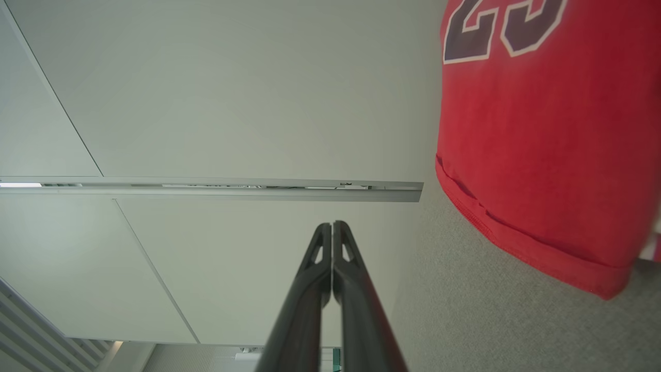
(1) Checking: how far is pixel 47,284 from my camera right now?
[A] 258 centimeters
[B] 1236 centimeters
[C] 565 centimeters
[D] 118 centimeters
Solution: D
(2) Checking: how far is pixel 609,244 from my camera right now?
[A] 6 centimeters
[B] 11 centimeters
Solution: B
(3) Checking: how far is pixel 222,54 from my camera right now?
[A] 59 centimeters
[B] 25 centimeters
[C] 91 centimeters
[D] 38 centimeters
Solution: A
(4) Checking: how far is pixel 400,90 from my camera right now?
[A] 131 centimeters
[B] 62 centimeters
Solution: B
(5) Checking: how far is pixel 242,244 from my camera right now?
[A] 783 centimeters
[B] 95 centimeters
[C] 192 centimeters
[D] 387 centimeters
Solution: B
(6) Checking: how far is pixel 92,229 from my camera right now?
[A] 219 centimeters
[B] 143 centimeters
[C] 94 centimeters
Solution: C
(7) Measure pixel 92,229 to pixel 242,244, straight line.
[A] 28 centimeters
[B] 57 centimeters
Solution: B
